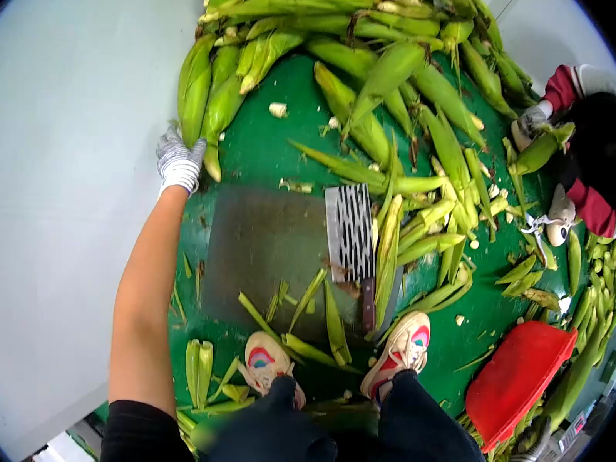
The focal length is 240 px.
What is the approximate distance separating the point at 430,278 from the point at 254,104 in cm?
59.5

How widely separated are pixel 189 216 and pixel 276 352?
1.224 ft

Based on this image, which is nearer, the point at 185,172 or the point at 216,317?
the point at 185,172

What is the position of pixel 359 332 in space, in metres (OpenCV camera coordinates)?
(0.119, 0.227, 0.492)

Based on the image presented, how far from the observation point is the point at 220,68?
45.9cm

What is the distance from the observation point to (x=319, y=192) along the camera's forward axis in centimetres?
50.5

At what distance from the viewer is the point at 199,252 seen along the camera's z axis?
50.6 centimetres

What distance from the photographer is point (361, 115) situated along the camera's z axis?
1.385 feet

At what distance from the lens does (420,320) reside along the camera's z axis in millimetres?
472

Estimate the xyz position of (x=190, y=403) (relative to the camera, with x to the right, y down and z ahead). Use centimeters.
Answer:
(-33.6, 51.2, 49.7)

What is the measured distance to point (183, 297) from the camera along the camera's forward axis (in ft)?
1.664

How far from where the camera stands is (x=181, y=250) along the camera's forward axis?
0.508 meters

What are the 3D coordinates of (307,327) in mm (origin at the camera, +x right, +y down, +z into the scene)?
(2, 208, 483)

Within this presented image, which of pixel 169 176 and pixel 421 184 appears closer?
pixel 169 176

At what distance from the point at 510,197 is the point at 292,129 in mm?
664

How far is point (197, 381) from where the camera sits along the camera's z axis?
1.582ft

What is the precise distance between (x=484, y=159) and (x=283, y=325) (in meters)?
0.703

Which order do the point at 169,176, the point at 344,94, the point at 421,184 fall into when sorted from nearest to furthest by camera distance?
the point at 169,176 < the point at 344,94 < the point at 421,184

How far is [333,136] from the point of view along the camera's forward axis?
1.686 feet

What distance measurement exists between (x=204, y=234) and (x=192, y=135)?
22.5 cm

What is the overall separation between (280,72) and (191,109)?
26.0cm

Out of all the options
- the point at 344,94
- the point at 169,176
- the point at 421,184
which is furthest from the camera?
the point at 421,184

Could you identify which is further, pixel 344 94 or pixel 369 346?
pixel 369 346
